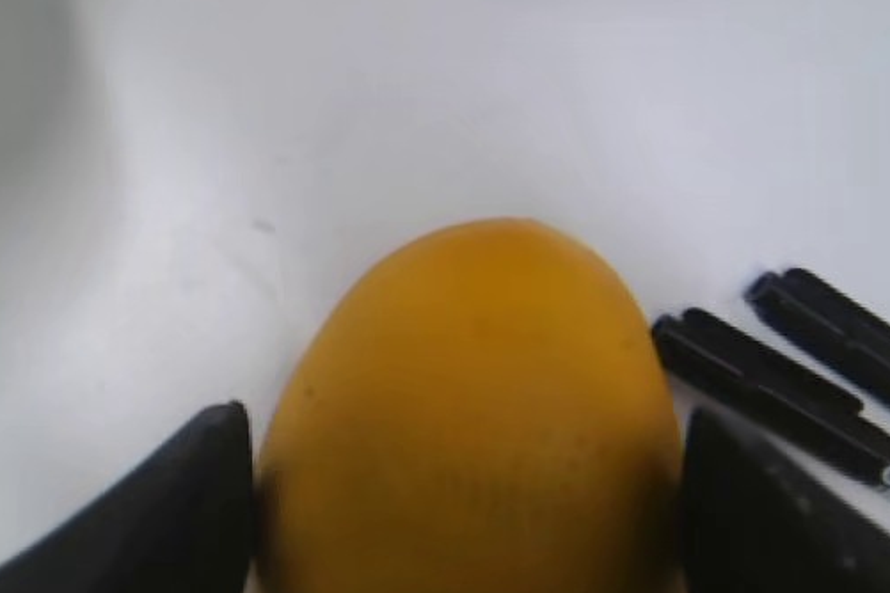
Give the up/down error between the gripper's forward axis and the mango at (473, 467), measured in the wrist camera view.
1.4cm up
